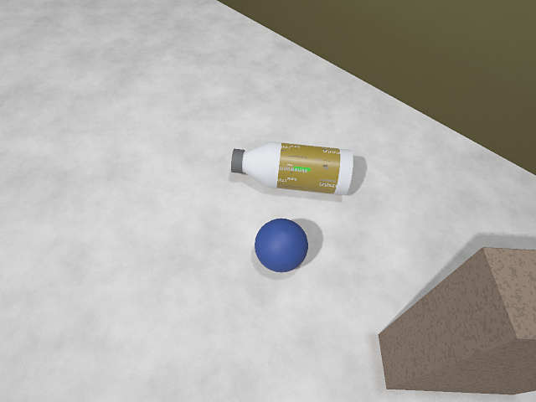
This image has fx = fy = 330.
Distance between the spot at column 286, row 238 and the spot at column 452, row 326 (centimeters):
16.1
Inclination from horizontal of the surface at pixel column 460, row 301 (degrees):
90
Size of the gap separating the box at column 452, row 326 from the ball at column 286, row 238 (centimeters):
9.9
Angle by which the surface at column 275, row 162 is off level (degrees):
35
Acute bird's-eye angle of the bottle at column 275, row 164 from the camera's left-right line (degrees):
6
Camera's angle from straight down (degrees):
36
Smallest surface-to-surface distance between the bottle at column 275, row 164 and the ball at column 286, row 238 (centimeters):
5.6
